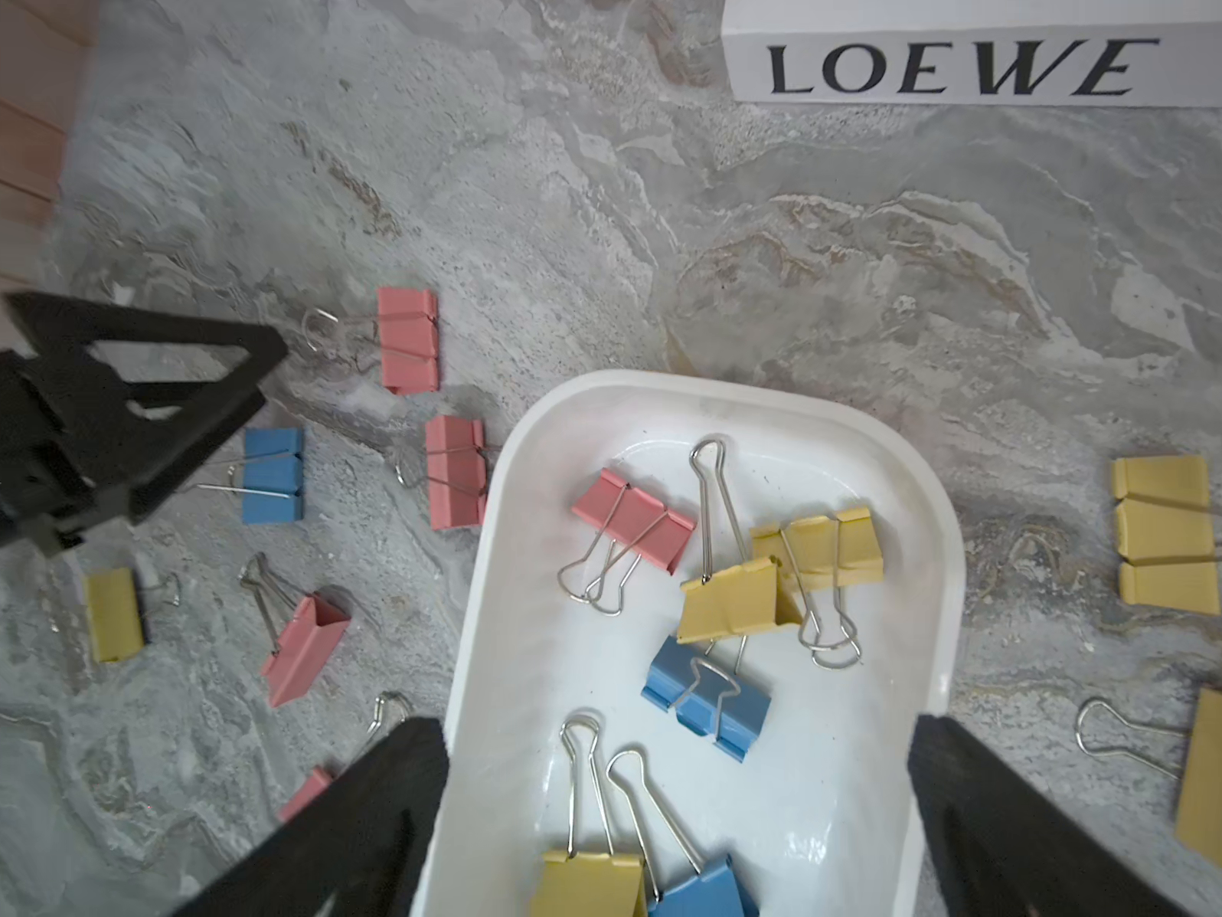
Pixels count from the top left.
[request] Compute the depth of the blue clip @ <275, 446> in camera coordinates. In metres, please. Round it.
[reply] About 0.29 m
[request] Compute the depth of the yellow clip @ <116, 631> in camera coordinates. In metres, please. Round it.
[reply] About 0.31 m
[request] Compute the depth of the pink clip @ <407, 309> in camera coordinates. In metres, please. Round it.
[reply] About 0.27 m
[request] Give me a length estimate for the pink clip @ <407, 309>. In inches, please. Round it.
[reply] About 2 in
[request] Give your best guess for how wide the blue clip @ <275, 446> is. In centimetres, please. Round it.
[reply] About 3 cm
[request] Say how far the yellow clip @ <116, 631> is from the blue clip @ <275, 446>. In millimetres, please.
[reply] About 154 mm
